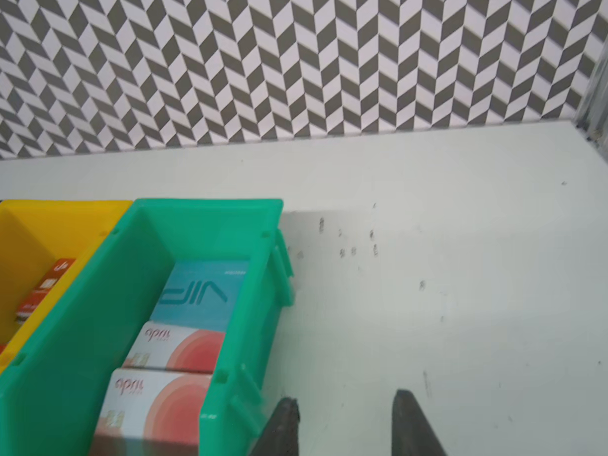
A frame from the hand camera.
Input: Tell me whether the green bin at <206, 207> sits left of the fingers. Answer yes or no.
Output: Yes.
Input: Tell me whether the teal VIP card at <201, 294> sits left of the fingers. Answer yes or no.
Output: Yes.
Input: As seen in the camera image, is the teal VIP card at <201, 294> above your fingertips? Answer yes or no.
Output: Yes.
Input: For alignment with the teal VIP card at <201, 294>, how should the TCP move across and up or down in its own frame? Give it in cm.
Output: left by 9.4 and down by 7.7
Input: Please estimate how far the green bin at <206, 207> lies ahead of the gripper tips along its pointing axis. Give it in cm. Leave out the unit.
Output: 16.1
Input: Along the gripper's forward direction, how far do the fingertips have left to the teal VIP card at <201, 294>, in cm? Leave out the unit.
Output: 14.7
